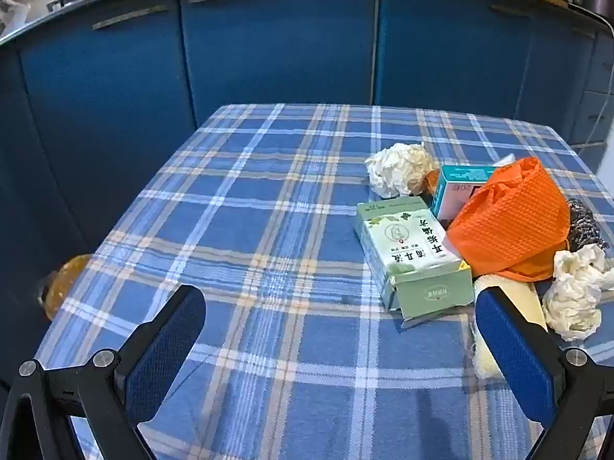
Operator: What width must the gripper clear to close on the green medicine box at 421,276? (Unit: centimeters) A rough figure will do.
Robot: Approx. 6 cm.
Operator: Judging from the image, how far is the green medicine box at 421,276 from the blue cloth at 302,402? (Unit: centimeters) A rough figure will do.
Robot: Approx. 11 cm.
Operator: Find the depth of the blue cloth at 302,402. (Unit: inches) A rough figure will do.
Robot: Approx. 6 in.
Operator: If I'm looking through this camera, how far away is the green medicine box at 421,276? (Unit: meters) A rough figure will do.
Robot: Approx. 0.20 m.
